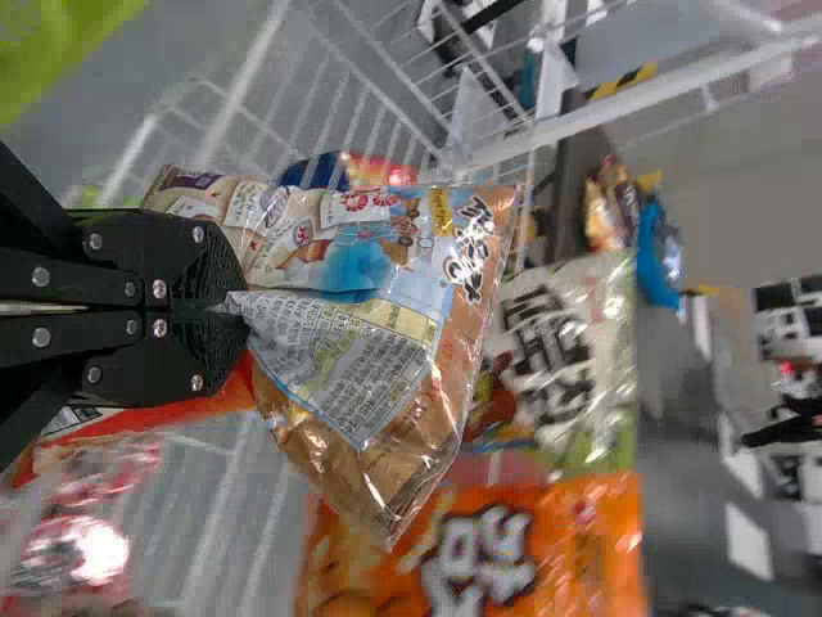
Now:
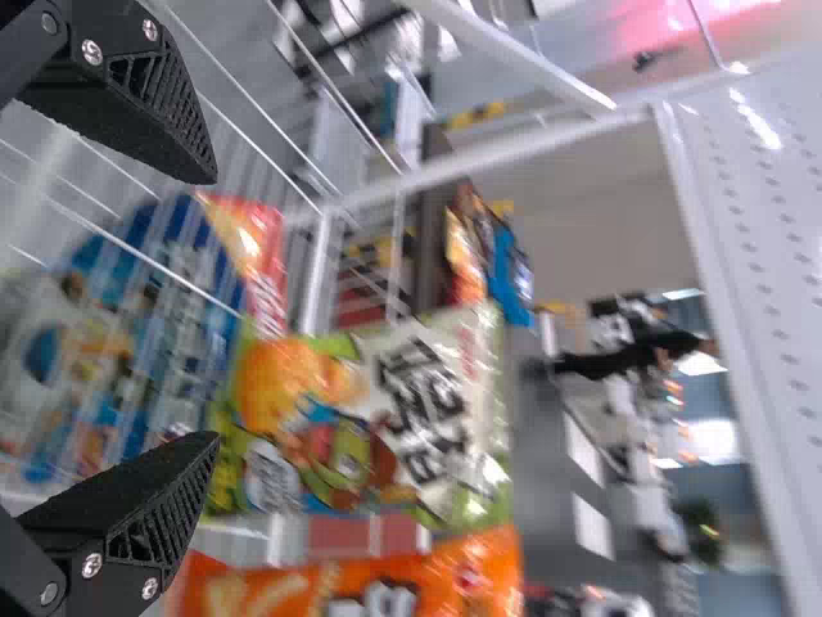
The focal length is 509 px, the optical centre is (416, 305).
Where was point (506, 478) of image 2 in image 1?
[629, 426]
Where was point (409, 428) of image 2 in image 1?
[530, 371]
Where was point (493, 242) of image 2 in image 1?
[638, 213]
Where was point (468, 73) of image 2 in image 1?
[616, 37]
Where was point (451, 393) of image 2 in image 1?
[575, 339]
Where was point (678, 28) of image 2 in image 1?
out of view
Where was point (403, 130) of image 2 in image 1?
[543, 102]
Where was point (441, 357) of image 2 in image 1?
[566, 305]
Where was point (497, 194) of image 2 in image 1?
[645, 166]
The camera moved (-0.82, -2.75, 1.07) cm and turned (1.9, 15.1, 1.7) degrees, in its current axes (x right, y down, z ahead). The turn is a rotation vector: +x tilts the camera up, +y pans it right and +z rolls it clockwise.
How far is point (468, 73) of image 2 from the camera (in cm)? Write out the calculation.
Same point in image 1: (616, 37)
Lens distortion: small
Corrected for the turn = (616, 37) rotated by (-1.9, -15.1, -1.7) degrees = (464, 70)
Shift in x = 464 - 468 = -4 px, too small to triangulate
Estimated depth: about 250.3 cm
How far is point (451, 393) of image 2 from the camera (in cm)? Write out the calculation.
Same point in image 1: (575, 339)
Lens distortion: small
Corrected for the turn = (575, 339) rotated by (-1.9, -15.1, -1.7) degrees = (437, 352)
Shift in y = 352 - 393 = -41 px
Pixels from centre = 352 - 305 = 47 px
Depth = (focal length * move down - pixels from centre * move ahead) / shift = (509 * (-2.75) - 47 * 1.07) / (-41) = (-1399.75 - 50.29) / (-41) = -1450.04 / (-41) = 35.4 cm
